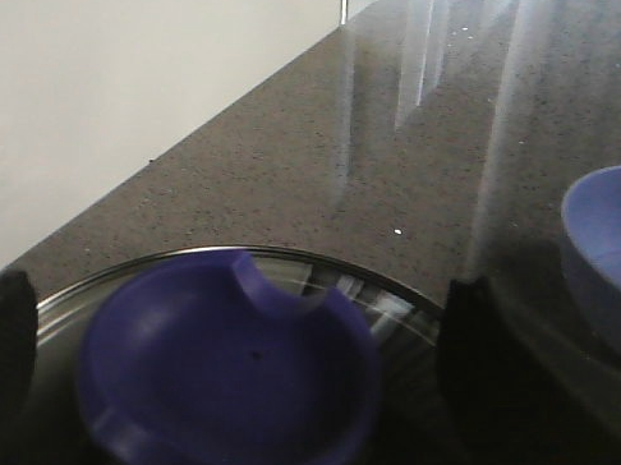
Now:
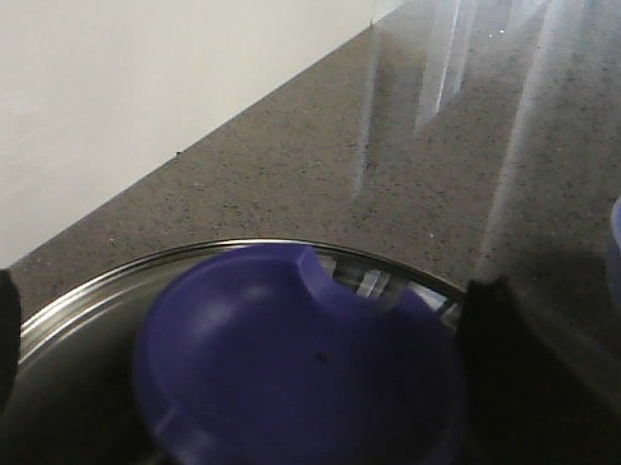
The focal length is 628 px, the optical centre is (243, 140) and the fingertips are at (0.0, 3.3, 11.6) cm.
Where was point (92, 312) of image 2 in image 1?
[59, 324]
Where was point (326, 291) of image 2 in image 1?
[261, 293]
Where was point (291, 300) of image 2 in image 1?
[229, 303]
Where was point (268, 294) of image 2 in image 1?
[207, 298]
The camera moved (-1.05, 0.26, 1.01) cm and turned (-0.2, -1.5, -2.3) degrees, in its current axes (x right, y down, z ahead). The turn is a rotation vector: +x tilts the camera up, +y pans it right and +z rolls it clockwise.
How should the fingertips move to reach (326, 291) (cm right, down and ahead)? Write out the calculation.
Same point in image 1: (261, 293)
Lens distortion: small
Without the rotation = (261, 293) rotated by (0.2, 1.5, 2.3) degrees = (271, 292)
Parallax in x = 271 - 326 = -55 px
Pixels from centre = 271 - 243 = 28 px
Depth = (focal length * move right - pixels from centre * move ahead) / parallax = (628 * (-1.05) - 28 * 1.01) / (-55) = (-659.4 - 28.28) / (-55) = -687.68 / (-55) = 12.5 cm
Right of the camera = (x - centre x) * depth / focal length = (326 - 243) * 12.5 / 628 = 1.7 cm
Down from the camera = (y - centre y) * depth / focal length = (291 - 140) * 12.5 / 628 = 3.0 cm
Offset = (right, down, depth) - fingertips = (1.7, 3.0, 12.5) - (0.0, 3.3, 11.6) = (1.7, -0.3, 0.9) cm
Is that point where the fingertips would close? maybe
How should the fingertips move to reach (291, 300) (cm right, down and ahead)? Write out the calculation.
Same point in image 1: (229, 303)
Lens distortion: small
Without the rotation = (229, 303) rotated by (0.2, 1.5, 2.3) degrees = (239, 300)
Parallax in x = 239 - 291 = -52 px
Pixels from centre = 239 - 243 = -4 px
Depth = (focal length * move right - pixels from centre * move ahead) / parallax = (628 * (-1.05) - (-4) * 1.01) / (-52) = (-659.4 - (-4.04)) / (-52) = -655.36 / (-52) = 12.6 cm
Right of the camera = (x - centre x) * depth / focal length = (291 - 243) * 12.6 / 628 = 1.0 cm
Down from the camera = (y - centre y) * depth / focal length = (300 - 140) * 12.6 / 628 = 3.2 cm
Offset = (right, down, depth) - fingertips = (1.0, 3.2, 12.6) - (0.0, 3.3, 11.6) = (1.0, -0.1, 1.0) cm
Is that point where the fingertips would close? maybe
